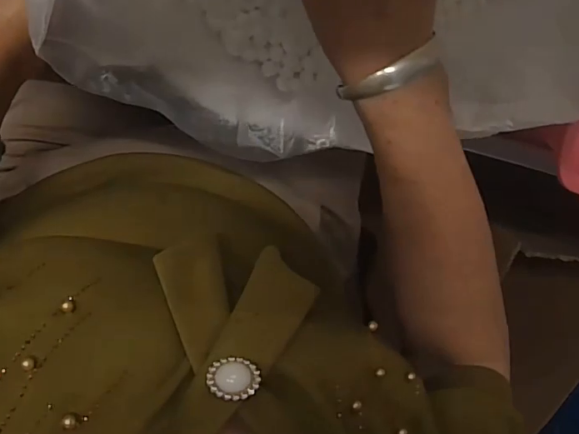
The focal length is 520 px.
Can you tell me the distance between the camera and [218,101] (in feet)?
0.962

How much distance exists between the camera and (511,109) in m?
0.306

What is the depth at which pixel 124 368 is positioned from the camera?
189 mm

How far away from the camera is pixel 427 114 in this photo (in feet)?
0.787

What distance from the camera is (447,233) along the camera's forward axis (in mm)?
270

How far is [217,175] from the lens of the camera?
34.7 centimetres

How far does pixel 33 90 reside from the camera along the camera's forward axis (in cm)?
36.2
